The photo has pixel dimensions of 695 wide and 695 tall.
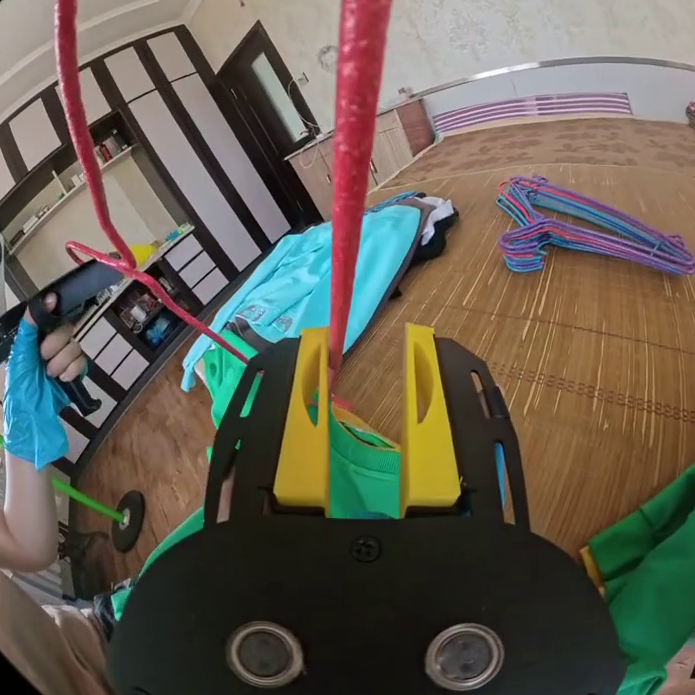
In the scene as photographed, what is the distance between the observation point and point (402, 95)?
5.574ft

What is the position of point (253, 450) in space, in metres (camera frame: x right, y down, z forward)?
(-0.026, 0.028, 0.071)

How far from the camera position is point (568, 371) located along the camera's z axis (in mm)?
317

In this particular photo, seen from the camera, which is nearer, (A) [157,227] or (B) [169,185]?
(B) [169,185]

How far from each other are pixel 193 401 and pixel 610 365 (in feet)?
8.267

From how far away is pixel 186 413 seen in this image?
2.069 m

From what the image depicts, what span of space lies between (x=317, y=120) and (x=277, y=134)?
82.8cm

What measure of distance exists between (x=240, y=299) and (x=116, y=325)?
3156mm

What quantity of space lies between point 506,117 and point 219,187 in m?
3.349

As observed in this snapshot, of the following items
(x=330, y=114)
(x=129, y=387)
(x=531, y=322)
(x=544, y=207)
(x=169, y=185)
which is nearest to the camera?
(x=531, y=322)

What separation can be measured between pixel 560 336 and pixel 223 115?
4.431m

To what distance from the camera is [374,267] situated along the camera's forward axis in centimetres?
62.7

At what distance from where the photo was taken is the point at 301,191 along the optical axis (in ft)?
11.619

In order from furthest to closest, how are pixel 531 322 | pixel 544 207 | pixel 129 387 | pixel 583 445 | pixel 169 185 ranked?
pixel 129 387
pixel 169 185
pixel 544 207
pixel 531 322
pixel 583 445

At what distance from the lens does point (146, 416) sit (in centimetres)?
247.2

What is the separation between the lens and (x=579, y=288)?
391 mm

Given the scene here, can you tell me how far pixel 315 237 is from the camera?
1034mm

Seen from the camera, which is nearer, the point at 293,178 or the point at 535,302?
the point at 535,302

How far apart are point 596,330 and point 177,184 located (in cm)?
397.3

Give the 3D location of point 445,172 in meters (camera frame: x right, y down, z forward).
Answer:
(0.477, -0.864, 1.166)

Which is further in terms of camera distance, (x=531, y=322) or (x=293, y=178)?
(x=293, y=178)

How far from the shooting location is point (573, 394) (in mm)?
294

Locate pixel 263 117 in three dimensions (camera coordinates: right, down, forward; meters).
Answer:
(-1.172, -2.998, 2.855)
